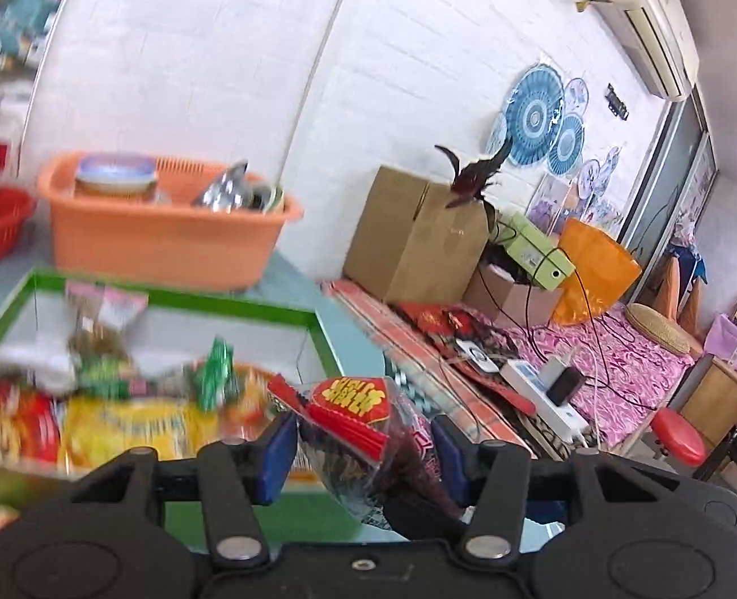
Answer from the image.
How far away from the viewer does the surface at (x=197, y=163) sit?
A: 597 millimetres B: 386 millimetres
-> A
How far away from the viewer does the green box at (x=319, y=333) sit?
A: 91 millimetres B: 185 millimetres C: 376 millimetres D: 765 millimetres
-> C
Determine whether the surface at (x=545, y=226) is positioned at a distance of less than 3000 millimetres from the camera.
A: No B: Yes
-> B
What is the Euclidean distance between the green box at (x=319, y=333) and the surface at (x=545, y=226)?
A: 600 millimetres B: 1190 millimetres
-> B
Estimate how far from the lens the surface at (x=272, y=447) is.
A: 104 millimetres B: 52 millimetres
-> A
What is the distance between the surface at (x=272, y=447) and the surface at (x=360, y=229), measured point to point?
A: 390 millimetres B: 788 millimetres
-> B
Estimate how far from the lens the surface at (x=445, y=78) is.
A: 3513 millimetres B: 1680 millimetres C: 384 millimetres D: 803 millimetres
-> D
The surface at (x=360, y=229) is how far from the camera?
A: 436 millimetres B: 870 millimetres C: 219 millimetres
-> B
